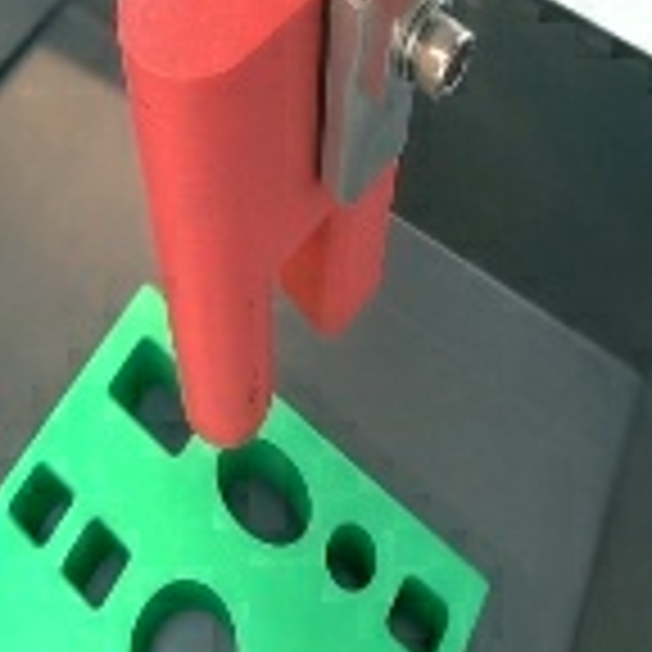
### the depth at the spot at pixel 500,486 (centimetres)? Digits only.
45.2

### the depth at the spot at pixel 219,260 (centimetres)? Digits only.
13.5

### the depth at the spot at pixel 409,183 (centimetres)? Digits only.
50.1

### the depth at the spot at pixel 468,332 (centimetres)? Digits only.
49.0

